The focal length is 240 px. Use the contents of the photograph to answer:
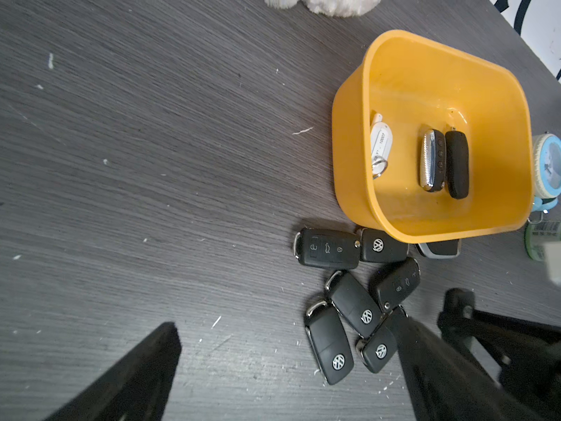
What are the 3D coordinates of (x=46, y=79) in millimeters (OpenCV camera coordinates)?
(-156, -81, 158)

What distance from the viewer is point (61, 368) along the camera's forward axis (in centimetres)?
15.7

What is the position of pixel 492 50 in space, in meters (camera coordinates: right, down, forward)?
(0.343, -0.242, 0.364)

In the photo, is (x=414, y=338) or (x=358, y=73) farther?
(x=358, y=73)

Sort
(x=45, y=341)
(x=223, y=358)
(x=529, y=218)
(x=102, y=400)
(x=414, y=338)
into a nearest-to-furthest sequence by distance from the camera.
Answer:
(x=102, y=400) < (x=414, y=338) < (x=45, y=341) < (x=223, y=358) < (x=529, y=218)

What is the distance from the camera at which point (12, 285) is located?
0.150 meters

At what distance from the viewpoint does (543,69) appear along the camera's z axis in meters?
0.430

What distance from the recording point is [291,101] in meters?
0.224

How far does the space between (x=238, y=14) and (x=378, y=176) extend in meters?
0.196

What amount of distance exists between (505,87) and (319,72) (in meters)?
0.215

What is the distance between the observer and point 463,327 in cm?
21.3

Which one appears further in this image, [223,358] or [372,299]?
[372,299]

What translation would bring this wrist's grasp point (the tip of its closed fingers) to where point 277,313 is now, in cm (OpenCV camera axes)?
(-0.5, 3.8, 11.6)

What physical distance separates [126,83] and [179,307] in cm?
16.2

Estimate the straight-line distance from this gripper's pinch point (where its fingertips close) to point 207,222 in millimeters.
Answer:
121

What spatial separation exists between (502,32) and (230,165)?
514 millimetres

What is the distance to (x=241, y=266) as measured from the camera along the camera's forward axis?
20.2cm

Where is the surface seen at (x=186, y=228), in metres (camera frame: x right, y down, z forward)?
(-0.073, 0.013, 0.187)

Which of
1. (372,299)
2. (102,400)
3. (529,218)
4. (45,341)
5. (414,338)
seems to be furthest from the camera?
(529,218)

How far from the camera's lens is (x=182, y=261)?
185 mm

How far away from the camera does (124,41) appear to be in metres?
0.174

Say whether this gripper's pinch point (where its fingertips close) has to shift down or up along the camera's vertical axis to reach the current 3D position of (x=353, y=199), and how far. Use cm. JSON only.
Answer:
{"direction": "up", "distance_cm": 5.7}

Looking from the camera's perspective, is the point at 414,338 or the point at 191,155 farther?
the point at 191,155

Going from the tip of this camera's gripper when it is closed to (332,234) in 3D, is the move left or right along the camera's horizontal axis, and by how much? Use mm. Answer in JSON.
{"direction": "right", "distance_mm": 47}

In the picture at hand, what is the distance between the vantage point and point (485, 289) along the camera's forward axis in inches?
12.96

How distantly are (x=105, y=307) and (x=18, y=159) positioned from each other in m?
0.104

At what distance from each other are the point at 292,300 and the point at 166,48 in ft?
0.738
